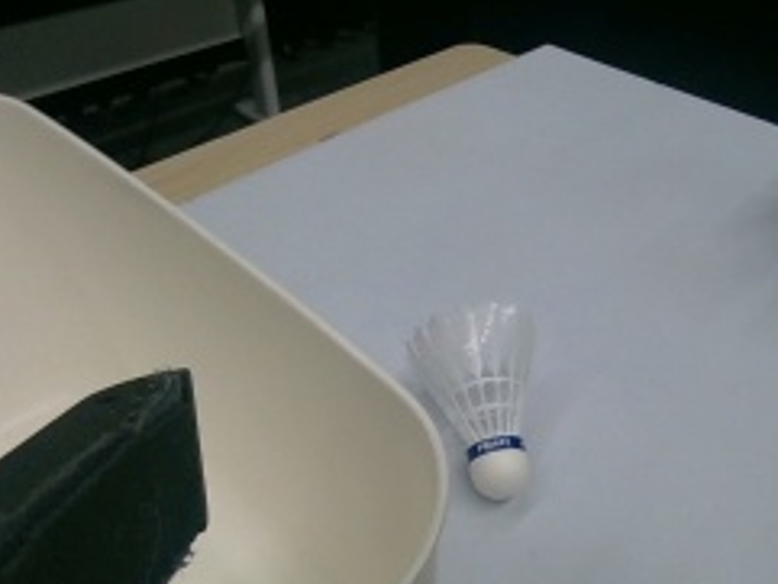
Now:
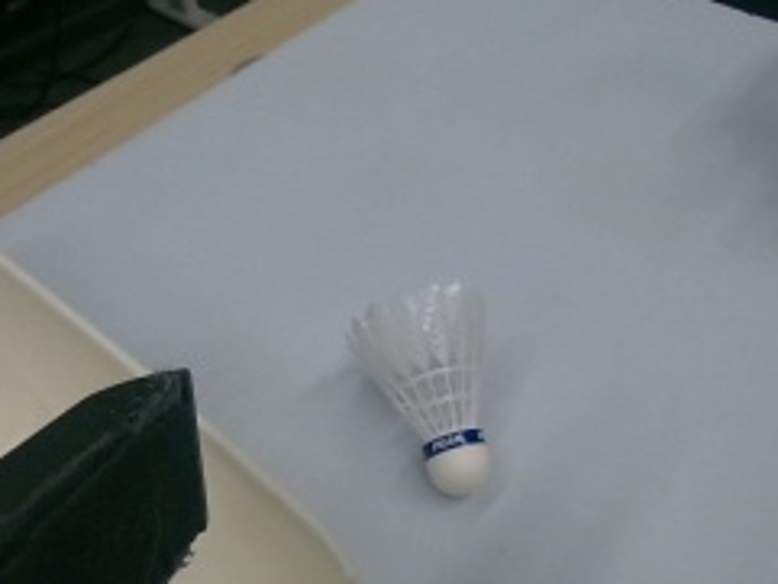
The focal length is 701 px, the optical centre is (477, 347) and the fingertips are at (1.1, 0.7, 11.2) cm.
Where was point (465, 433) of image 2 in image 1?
[508, 438]
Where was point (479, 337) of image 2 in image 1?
[527, 357]
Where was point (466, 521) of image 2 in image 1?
[504, 523]
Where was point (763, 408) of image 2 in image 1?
out of view
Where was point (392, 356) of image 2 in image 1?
[448, 363]
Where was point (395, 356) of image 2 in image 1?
[451, 363]
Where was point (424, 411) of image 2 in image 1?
[472, 416]
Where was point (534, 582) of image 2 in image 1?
out of view
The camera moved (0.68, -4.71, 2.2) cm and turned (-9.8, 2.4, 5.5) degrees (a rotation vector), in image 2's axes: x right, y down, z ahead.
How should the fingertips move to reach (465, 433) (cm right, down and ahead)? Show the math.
In image 1: (508, 438)
Lens distortion: small
Corrected for the turn = (508, 438) rotated by (9.8, -2.4, -5.5) degrees = (481, 316)
Shift in y = 316 - 433 = -117 px
Pixels from centre = 316 - 347 = -31 px
Depth = (focal length × move down - pixels from centre × move ahead) / shift = (701 × (-4.71) - (-31) × 2.2) / (-117) = (-3301.71 - (-68.2)) / (-117) = -3233.51 / (-117) = 27.6 cm
Right of the camera = (x - centre x) × depth / focal length = (465 - 477) × 27.6 / 701 = -0.5 cm
Down from the camera = (y - centre y) × depth / focal length = (433 - 347) × 27.6 / 701 = 3.4 cm
From the fingertips = (right, down, depth) - fingertips = (-0.5, 3.4, 27.6) - (1.1, 0.7, 11.2) = (-1.6, 2.7, 16.4) cm
Between the fingers? no
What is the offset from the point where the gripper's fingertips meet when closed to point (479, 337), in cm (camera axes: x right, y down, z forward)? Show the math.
In image 1: (527, 357)
Lens distortion: small
Corrected for the turn = (527, 357) rotated by (9.8, -2.4, -5.5) degrees = (493, 233)
Shift in y = 233 - 337 = -104 px
Pixels from centre = 233 - 347 = -114 px
Depth = (focal length × move down - pixels from centre × move ahead) / shift = (701 × (-4.71) - (-114) × 2.2) / (-104) = (-3301.71 - (-250.8)) / (-104) = -3050.91 / (-104) = 29.3 cm
Right of the camera = (x - centre x) × depth / focal length = (479 - 477) × 29.3 / 701 = 0.1 cm
Down from the camera = (y - centre y) × depth / focal length = (337 - 347) × 29.3 / 701 = -0.4 cm
From the fingertips = (right, down, depth) - fingertips = (0.1, -0.4, 29.3) - (1.1, 0.7, 11.2) = (-1.0, -1.1, 18.1) cm
Between the fingers? no
